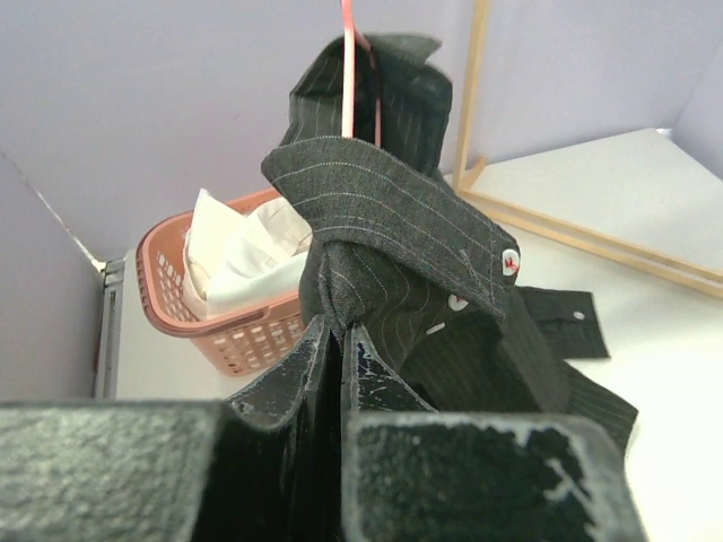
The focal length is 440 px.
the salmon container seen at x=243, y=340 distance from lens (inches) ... 21.3
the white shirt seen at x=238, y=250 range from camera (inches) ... 21.0
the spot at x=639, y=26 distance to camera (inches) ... 29.3
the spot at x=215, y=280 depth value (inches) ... 19.1
